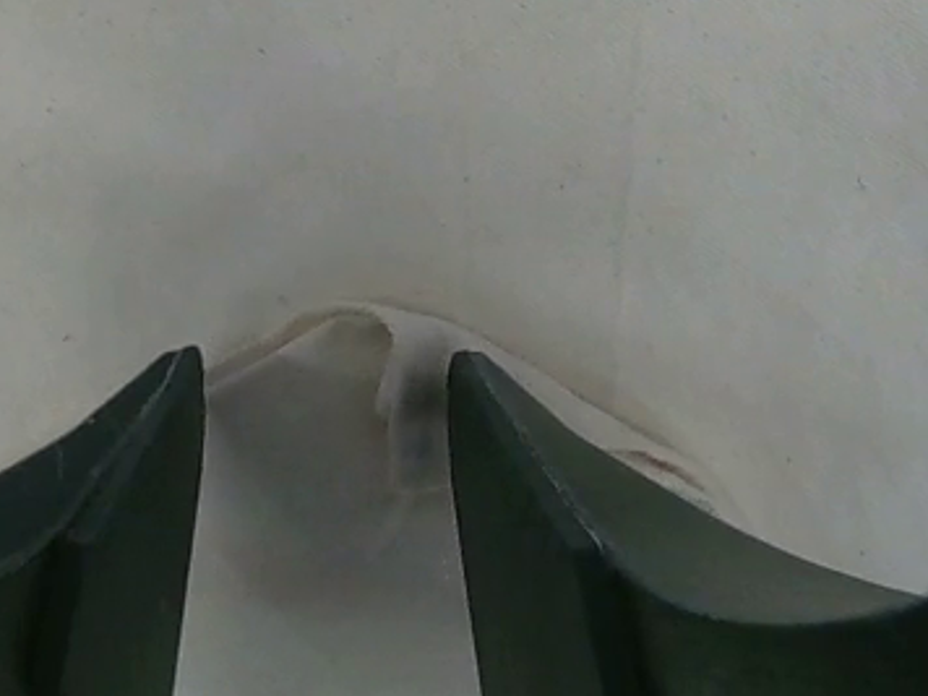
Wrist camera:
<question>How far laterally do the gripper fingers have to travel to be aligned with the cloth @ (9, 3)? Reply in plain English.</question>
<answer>To be in line with the cloth, the fingertips should slide 2 inches to the left.</answer>
